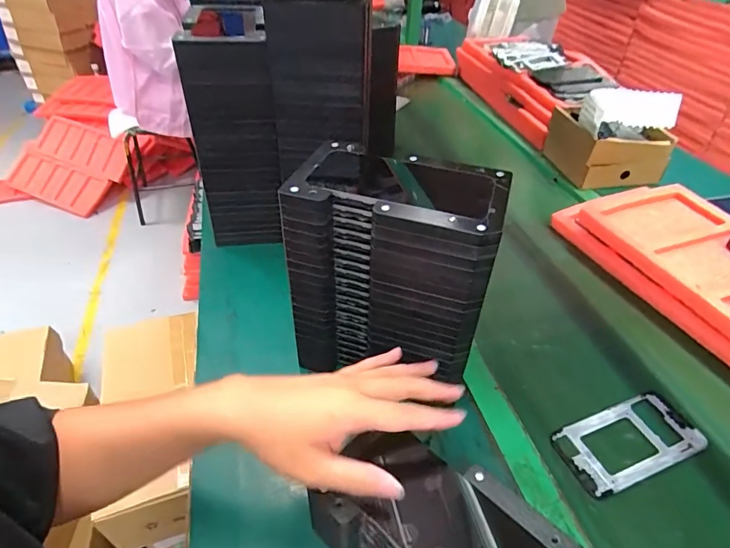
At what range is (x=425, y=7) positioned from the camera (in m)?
2.38

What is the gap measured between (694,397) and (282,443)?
0.52 m

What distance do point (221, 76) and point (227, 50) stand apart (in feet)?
0.10

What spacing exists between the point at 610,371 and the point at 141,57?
1.74m

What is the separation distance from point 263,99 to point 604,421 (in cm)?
56.2

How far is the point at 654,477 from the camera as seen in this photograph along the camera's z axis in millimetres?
454

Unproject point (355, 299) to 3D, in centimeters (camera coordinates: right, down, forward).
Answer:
(-1.0, 2.6, 45.9)

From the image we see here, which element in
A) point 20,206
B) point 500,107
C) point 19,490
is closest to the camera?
point 19,490

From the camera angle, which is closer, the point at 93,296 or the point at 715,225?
the point at 715,225

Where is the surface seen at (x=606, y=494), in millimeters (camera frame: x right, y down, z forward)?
(240, 219, 440)

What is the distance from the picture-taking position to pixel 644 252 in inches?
25.78

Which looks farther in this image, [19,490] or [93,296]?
[93,296]

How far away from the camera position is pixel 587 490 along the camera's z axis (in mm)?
444

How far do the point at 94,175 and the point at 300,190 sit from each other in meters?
2.25

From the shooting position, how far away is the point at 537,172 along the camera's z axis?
102.4 cm

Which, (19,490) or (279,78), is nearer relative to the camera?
(19,490)

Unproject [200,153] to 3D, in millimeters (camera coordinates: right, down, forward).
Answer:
(-225, -164, 608)

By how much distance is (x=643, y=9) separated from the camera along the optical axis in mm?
2082

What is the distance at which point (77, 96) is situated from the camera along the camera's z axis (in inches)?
87.63

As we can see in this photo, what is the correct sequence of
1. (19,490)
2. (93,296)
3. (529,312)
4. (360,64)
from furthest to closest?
1. (93,296)
2. (529,312)
3. (360,64)
4. (19,490)

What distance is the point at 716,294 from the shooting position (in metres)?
0.58

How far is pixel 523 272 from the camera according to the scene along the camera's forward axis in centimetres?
69.5

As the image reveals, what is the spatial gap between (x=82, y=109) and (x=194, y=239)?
1.22 meters
